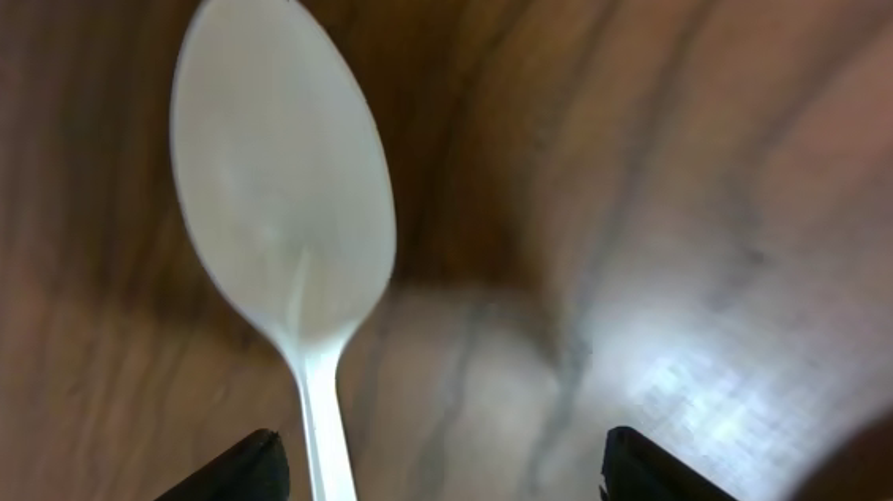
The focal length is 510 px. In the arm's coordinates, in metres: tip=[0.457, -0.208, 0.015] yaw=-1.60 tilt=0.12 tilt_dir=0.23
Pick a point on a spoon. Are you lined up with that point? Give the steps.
Spoon: at (280, 173)
Where the gripper would land: (438, 409)
Gap right in the image ~ -0.030 m
Gap up in the image ~ 0.053 m
Image right, in the arm's axes = (cos(yaw), sin(yaw)) = (cos(-1.60), sin(-1.60)) = (-0.029, -1.000)
Image up, in the arm's axes = (-sin(yaw), cos(yaw)) = (1.000, -0.029)
Move = gap right * image right + gap up * image up = -0.030 * (-0.029, -1.000) + 0.053 * (1.000, -0.029) = (0.054, 0.028) m
Target = tip + move = (0.457, -0.208) + (0.054, 0.028) = (0.511, -0.180) m
Distance to move = sqrt(0.054**2 + 0.028**2) = 0.061 m
Lined up (within 0.02 m)? 0.061 >= 0.02, so no
